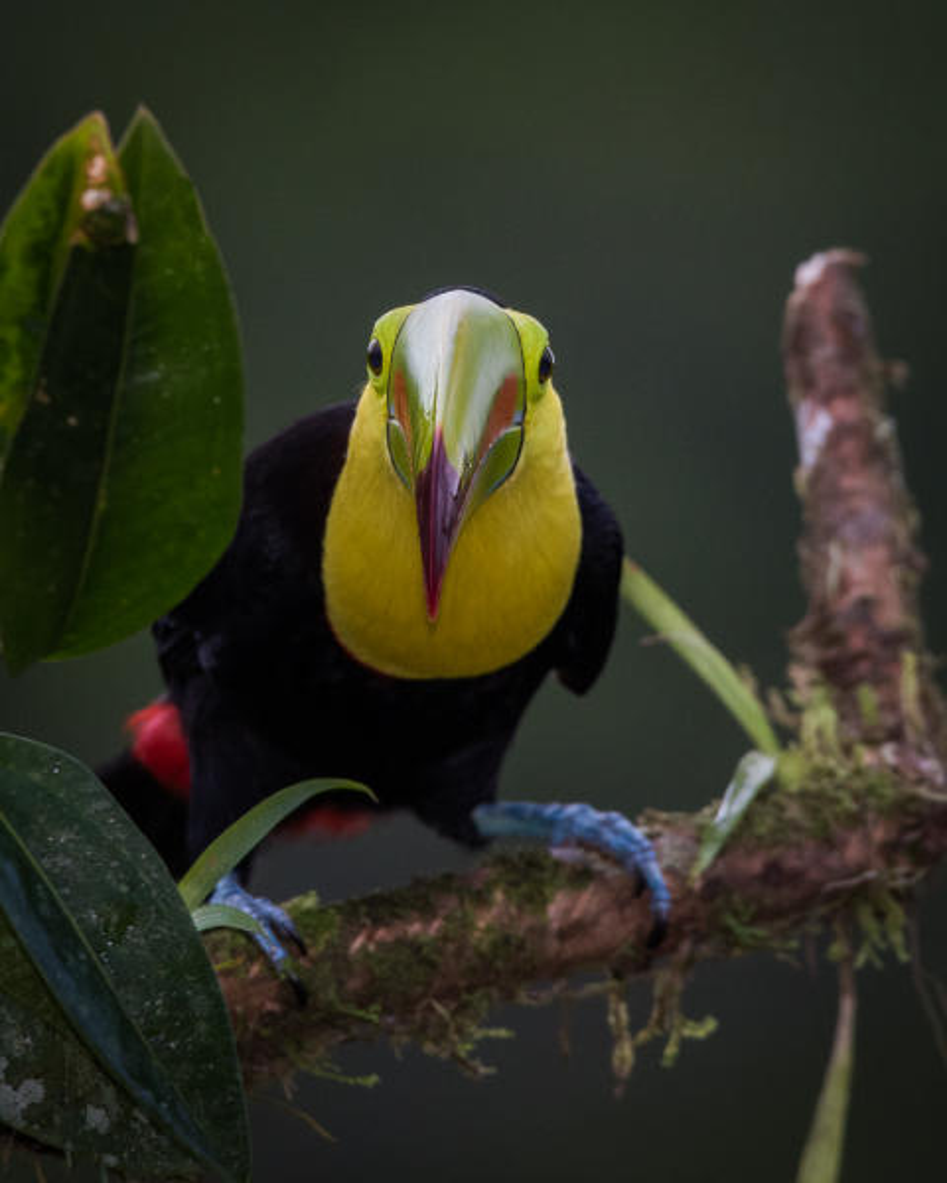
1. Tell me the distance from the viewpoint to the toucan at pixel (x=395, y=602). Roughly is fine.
59 centimetres
